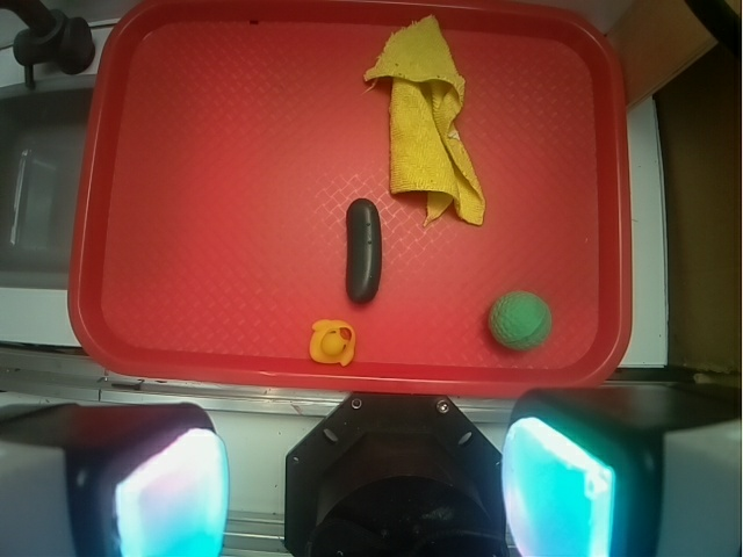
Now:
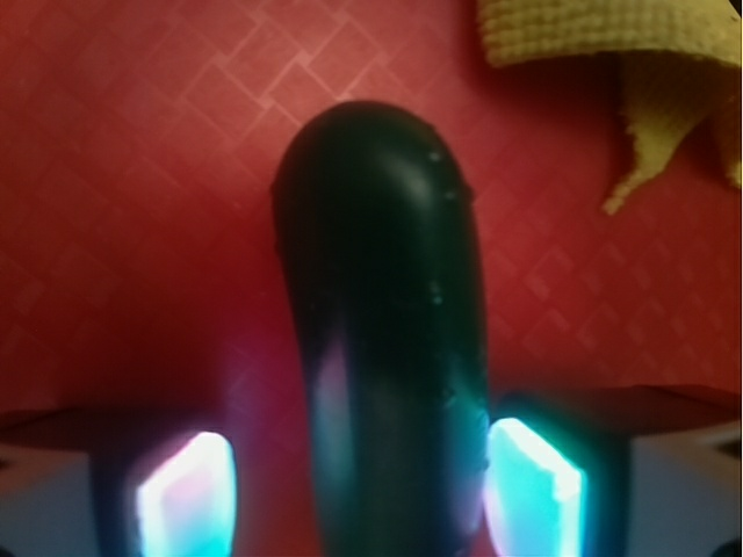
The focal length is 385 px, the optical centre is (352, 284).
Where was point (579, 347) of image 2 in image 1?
[417, 259]
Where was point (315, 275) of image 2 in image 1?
[350, 224]
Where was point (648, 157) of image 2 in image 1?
[433, 213]
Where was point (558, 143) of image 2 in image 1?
[410, 209]
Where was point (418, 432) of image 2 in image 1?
[362, 248]
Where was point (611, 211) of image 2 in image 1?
[424, 225]
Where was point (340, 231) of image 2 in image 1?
[354, 216]
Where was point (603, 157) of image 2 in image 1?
[422, 213]
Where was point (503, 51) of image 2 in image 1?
[393, 190]
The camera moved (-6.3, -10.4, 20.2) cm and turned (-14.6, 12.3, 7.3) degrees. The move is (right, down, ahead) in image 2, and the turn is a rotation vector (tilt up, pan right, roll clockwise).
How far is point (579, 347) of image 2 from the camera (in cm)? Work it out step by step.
In image 1: (417, 259)
Lens distortion: small
Without the rotation = (417, 259) rotated by (14.6, -12.3, -7.3) degrees = (324, 154)
Parallax in x = 324 − 579 = -255 px
Pixels from centre = 324 − 352 = -28 px
Depth = (focal length × move right − pixels from centre × move ahead) ÷ parallax = (385 × (-6.3) − (-28) × 20.2) ÷ (-255) = (-2425.5 − (-565.6)) ÷ (-255) = -1859.9 ÷ (-255) = 7.3 cm
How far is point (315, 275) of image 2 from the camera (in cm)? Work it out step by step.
In image 1: (350, 224)
Lens distortion: small
Without the rotation = (350, 224) rotated by (14.6, -12.3, -7.3) degrees = (247, 120)
Parallax in y = 120 − 275 = -155 px
Pixels from centre = 120 − 284 = -164 px
Depth = (focal length × move down − pixels from centre × move ahead) ÷ parallax = (385 × (-10.4) − (-164) × 20.2) ÷ (-155) = (-4004 − (-3312.8)) ÷ (-155) = -691.2 ÷ (-155) = 4.5 cm
